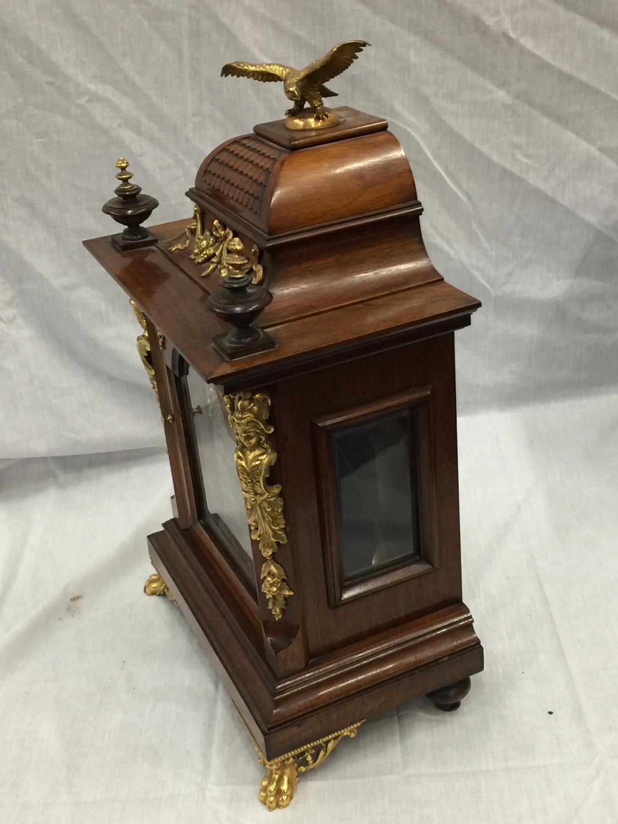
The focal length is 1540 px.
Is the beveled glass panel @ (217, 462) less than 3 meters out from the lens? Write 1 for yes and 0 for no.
1

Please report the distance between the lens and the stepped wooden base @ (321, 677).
Estimated at 1.241 meters.

